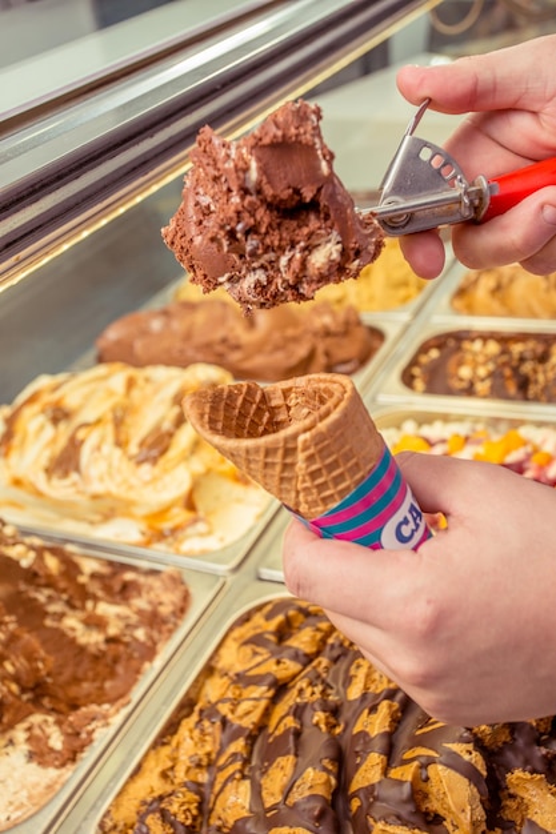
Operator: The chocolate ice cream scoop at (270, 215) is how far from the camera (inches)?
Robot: I'd estimate 17.8 in.
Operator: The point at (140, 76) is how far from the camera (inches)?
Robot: I'd estimate 22.1 in.
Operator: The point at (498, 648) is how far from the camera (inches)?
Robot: I'd estimate 17.4 in.
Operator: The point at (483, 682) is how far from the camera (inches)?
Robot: I'd estimate 17.7 in.
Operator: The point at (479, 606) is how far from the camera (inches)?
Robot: I'd estimate 17.3 in.
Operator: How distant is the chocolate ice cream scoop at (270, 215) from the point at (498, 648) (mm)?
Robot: Looks like 174 mm.
